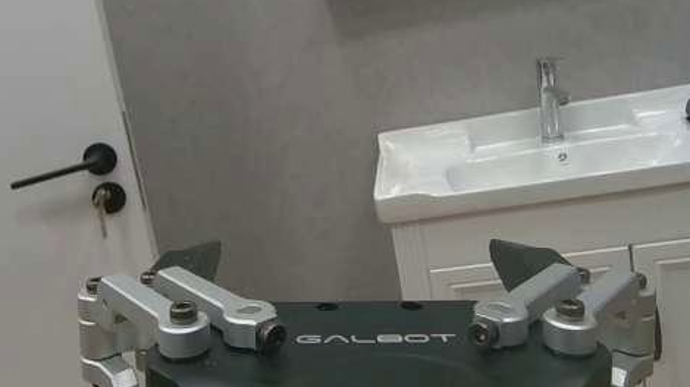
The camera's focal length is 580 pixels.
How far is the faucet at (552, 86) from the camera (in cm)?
131.4
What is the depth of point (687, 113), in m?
1.216
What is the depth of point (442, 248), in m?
0.962
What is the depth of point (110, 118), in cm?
90.1
